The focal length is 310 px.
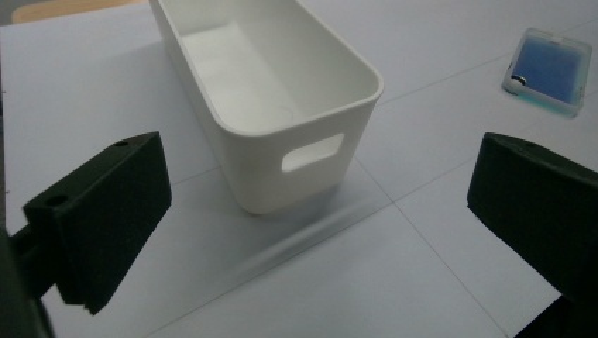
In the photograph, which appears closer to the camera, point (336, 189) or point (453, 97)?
point (336, 189)

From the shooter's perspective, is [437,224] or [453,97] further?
[453,97]

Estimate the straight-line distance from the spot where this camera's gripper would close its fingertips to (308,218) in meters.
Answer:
0.12

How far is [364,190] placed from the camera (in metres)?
0.24

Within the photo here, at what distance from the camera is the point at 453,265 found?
20.8 cm

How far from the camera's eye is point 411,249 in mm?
213

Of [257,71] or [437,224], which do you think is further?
[257,71]

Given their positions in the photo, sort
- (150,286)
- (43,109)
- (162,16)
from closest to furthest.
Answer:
(150,286) → (162,16) → (43,109)

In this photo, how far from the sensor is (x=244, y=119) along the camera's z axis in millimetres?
278

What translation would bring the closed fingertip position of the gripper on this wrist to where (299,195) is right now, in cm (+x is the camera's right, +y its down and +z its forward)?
(-0.4, 2.3, 11.1)

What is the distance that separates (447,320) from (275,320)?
0.346ft

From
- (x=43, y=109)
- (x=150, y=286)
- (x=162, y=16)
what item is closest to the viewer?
(x=150, y=286)

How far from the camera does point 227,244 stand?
0.681 ft

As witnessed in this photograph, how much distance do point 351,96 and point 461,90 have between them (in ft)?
0.60

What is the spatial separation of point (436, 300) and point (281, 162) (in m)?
0.13

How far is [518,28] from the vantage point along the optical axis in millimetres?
407

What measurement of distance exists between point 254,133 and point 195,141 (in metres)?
0.14

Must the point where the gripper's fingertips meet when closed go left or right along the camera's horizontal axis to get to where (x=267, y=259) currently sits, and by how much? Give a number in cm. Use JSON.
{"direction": "left", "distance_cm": 2.6}

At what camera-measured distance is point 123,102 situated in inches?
11.21

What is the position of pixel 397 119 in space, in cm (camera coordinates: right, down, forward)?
(9.3, -4.8, 29.1)

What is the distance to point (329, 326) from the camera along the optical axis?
0.595ft

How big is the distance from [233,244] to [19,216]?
0.15 metres

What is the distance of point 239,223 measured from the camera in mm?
218

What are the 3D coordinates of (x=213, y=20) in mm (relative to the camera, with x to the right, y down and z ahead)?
(-101, -175, 358)

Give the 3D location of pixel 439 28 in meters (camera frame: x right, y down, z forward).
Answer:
(0.183, -0.183, 0.396)

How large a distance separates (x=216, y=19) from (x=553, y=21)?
0.46m

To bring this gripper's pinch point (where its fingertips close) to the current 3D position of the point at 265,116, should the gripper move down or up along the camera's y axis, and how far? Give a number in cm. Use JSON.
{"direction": "up", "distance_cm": 4.4}
